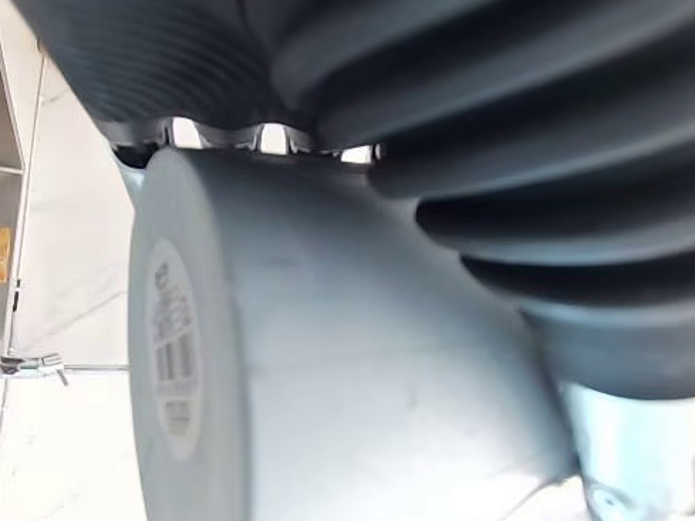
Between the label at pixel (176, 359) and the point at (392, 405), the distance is 4 centimetres.
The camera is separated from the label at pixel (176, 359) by 8 centimetres.
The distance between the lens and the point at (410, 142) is 6 centimetres.
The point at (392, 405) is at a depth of 7 centimetres.
